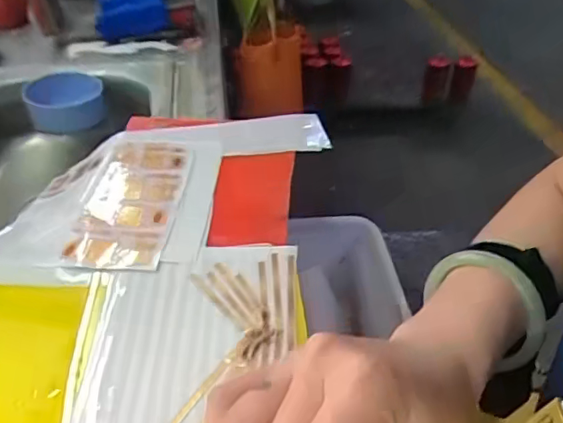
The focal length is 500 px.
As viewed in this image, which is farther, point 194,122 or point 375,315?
point 375,315

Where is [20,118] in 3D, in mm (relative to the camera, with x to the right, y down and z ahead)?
(-383, -136, 725)

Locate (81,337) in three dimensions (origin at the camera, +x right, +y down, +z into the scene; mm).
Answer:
(-160, 101, 397)

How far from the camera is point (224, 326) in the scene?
1.454 ft

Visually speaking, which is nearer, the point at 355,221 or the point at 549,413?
the point at 549,413

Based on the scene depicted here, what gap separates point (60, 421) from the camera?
1.137 feet

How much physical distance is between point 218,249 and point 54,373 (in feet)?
0.563

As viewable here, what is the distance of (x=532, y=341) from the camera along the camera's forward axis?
294 millimetres

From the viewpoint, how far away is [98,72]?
2.721 feet

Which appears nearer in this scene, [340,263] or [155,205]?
[155,205]

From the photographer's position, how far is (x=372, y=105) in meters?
2.115

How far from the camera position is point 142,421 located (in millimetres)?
403

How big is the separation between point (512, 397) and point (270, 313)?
0.187 meters

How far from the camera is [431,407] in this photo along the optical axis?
205 mm

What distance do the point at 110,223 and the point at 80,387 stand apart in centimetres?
17.4

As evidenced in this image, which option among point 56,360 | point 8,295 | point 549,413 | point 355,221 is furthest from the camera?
point 355,221

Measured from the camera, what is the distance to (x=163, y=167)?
571 mm

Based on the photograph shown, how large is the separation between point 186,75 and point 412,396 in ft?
2.141

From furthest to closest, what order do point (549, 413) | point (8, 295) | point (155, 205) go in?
point (155, 205)
point (8, 295)
point (549, 413)

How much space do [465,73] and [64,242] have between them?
91.58 inches

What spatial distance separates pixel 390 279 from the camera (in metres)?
1.275

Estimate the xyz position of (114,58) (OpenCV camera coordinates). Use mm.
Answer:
(-292, -267, 863)

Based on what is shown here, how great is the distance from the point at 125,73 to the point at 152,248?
1.463 feet
